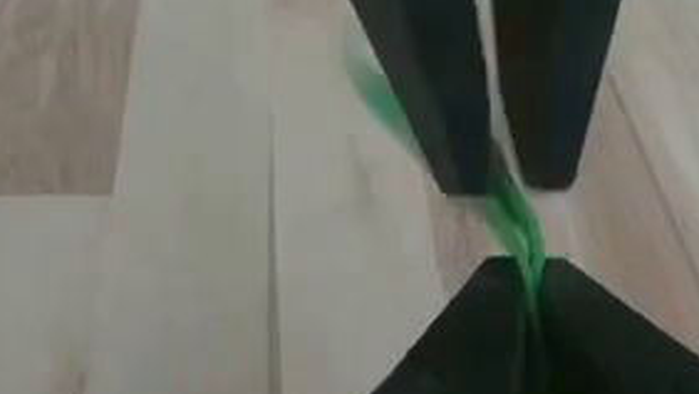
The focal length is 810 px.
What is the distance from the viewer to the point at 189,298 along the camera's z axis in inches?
8.35

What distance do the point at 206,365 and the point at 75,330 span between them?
0.107 ft

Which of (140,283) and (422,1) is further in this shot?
(140,283)

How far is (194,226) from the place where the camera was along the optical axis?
0.741 feet

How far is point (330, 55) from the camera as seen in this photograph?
10.79 inches

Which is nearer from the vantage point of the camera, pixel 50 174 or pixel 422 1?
pixel 422 1

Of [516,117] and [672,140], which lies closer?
[516,117]

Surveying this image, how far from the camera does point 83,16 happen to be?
0.902ft

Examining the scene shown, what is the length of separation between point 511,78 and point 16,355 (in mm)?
141

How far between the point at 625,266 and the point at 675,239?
0.070 ft

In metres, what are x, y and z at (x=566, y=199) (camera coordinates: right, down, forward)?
(0.067, 0.001, 0.243)

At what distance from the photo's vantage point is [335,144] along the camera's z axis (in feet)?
0.817

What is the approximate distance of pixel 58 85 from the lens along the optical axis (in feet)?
0.834

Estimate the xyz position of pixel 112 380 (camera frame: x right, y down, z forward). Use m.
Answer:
(-0.054, 0.042, 0.197)

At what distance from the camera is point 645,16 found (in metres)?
0.307

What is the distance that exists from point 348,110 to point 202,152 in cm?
4.8

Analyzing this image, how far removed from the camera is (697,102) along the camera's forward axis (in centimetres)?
27.7
